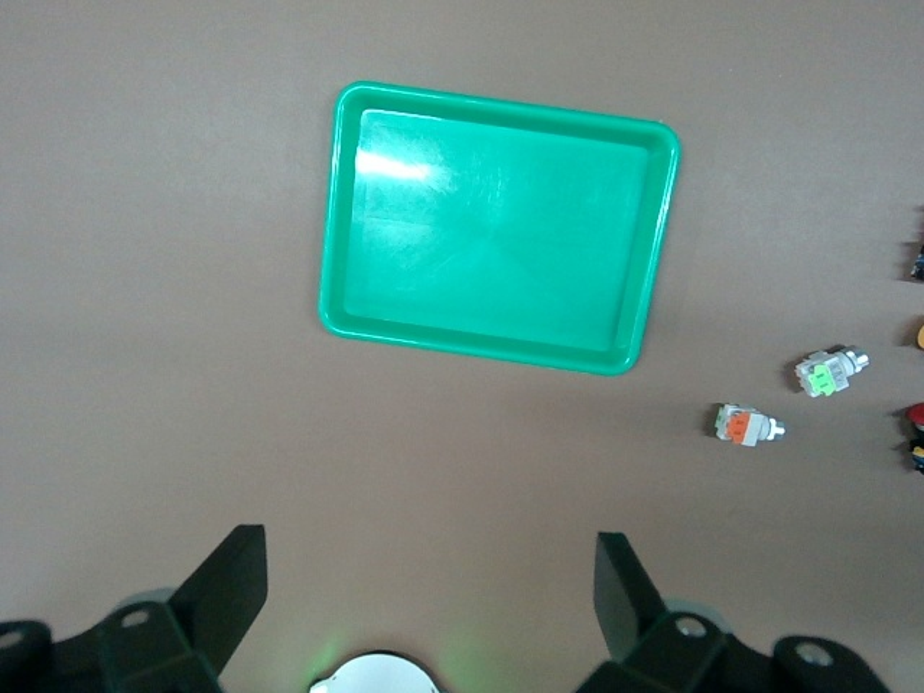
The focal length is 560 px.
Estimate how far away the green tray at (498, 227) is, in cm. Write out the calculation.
Physical span ≈ 33.3 cm
Edges: (328, 207), (658, 252)
Apparent span = √((658 − 328)² + (252 − 207)²) = 333 px
Depth = focal length × physical span ÷ apparent span = 560 × 33.3 ÷ 333 = 56.0 cm
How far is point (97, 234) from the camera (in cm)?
59.4
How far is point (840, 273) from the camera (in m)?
0.58
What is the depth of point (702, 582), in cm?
66.6
